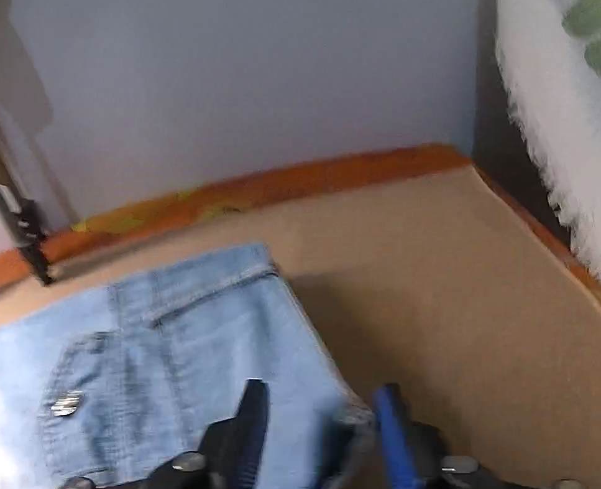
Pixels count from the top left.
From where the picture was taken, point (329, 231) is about 12.0 inches away.
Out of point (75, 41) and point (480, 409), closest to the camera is point (480, 409).
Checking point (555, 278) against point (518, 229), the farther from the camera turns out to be point (518, 229).
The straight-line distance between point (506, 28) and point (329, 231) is 11.2 inches.
